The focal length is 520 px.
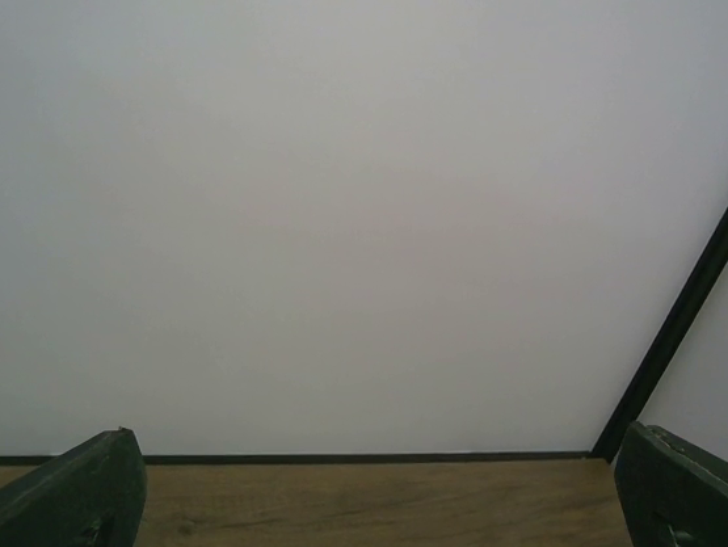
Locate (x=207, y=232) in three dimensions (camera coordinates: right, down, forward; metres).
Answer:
(-0.163, -0.042, 0.541)

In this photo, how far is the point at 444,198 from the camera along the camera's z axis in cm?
62.4

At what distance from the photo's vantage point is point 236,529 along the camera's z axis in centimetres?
54.8

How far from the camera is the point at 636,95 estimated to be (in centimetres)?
66.0

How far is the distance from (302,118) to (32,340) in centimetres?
35.4

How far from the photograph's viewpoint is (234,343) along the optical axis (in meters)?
0.605

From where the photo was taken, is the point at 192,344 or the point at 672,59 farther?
the point at 672,59

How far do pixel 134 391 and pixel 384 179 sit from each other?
1.222 feet

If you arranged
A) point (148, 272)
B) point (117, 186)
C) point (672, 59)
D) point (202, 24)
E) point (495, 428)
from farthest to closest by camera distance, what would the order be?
1. point (495, 428)
2. point (672, 59)
3. point (148, 272)
4. point (117, 186)
5. point (202, 24)

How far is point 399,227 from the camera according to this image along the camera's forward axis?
0.619 metres

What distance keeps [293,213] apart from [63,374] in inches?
11.73

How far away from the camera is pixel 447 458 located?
0.801m

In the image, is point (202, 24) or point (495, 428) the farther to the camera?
point (495, 428)

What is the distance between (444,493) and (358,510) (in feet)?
0.456

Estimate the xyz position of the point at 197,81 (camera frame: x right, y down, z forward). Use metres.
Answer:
(-0.154, -0.178, 0.478)

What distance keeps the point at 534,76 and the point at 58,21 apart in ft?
1.591

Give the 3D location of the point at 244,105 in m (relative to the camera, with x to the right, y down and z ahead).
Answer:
(-0.116, -0.163, 0.501)

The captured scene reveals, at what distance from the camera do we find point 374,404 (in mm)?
721

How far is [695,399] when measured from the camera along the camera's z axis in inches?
33.25

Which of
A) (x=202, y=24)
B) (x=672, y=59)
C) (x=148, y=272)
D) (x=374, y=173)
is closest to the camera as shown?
(x=202, y=24)

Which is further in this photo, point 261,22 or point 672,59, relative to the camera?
point 672,59

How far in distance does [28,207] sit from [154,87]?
0.525 ft

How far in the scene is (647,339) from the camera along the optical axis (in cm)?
89.0
